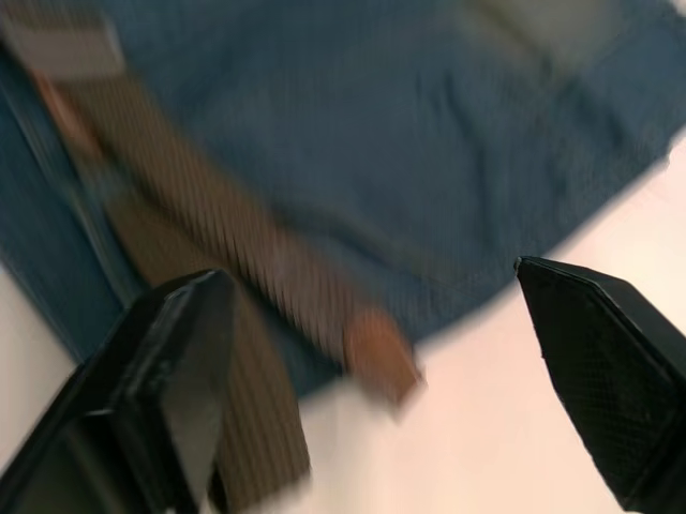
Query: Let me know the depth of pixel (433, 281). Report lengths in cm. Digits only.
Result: 18.1
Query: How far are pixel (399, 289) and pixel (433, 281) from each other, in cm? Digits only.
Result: 1.8
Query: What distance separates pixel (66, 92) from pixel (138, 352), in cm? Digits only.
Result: 13.9
